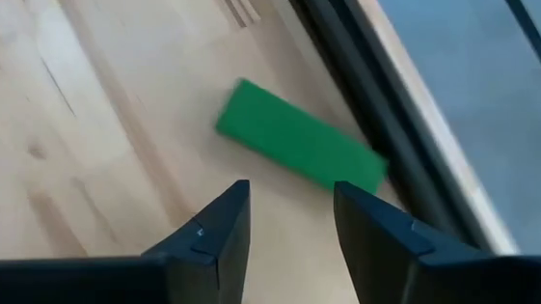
Q1. If a hook dragged the black rail near column 370, row 110 horizontally until it reached the nearer side edge of the picture, would it move left or right?
A1. Right

Q2. If the camera pans steadily, which direction, right or left, keeps the black rail near column 370, row 110 in view the longest?
A2. Right

